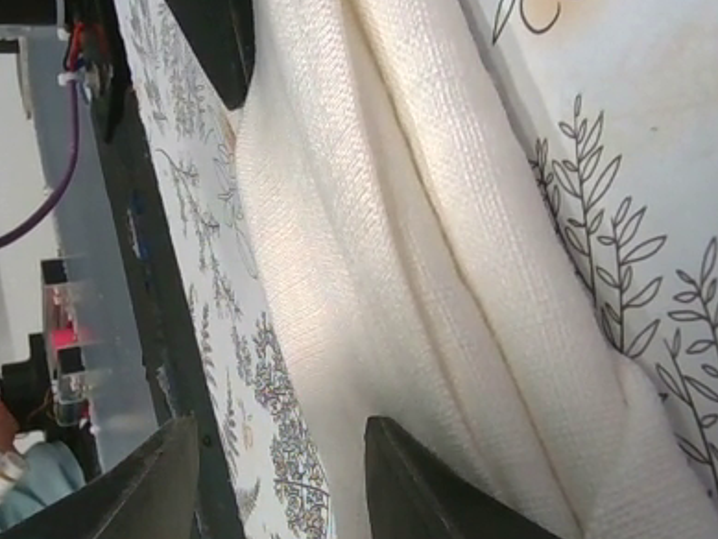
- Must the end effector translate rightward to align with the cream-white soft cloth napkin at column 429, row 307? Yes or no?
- Yes.
